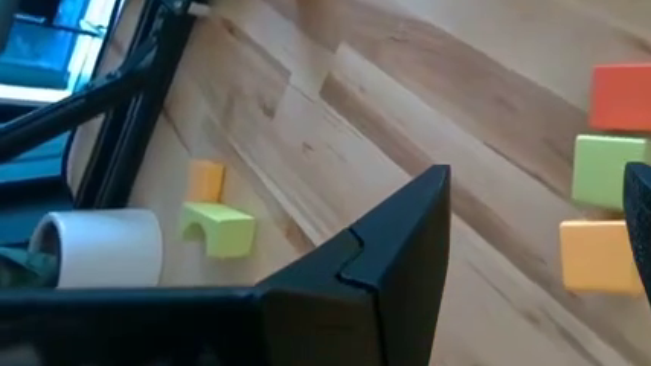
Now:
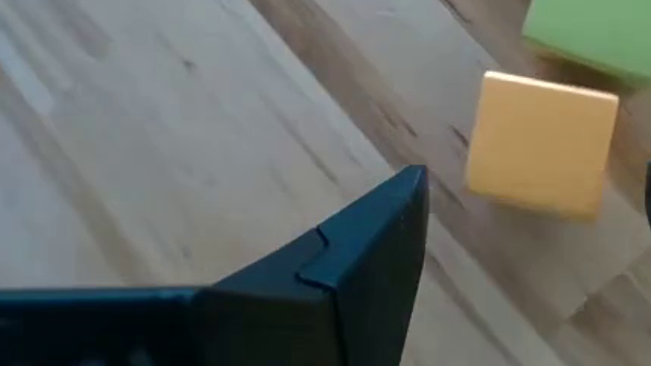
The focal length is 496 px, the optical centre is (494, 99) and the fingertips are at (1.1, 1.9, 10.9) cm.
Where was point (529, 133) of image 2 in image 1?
[589, 250]
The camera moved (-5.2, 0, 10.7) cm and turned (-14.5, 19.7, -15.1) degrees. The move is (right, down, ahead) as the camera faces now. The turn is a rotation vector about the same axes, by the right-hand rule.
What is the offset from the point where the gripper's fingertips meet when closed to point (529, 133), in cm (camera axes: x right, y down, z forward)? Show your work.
In image 1: (589, 250)
Lens distortion: small
Corrected for the turn = (589, 250) rotated by (14.5, -19.7, 15.1) degrees = (393, 117)
Disparity in x = 393 - 529 = -136 px
Pixels from centre = 393 - 494 = -101 px
Depth = (focal length × move right - pixels from centre × move ahead) / disparity = (496 × (-5.2) - (-101) × 10.7) / (-136) = (-2579.2 - (-1080.7)) / (-136) = -1498.5 / (-136) = 11.0 cm
Right of the camera = (x - centre x) × depth / focal length = (529 - 494) × 11.0 / 496 = 0.8 cm
Down from the camera = (y - centre y) × depth / focal length = (133 - 99) × 11.0 / 496 = 0.8 cm
Offset = (right, down, depth) - fingertips = (0.8, 0.8, 11.0) - (1.1, 1.9, 10.9) = (-0.3, -1.1, 0.1) cm
Would the fingertips close on that exact spot? yes
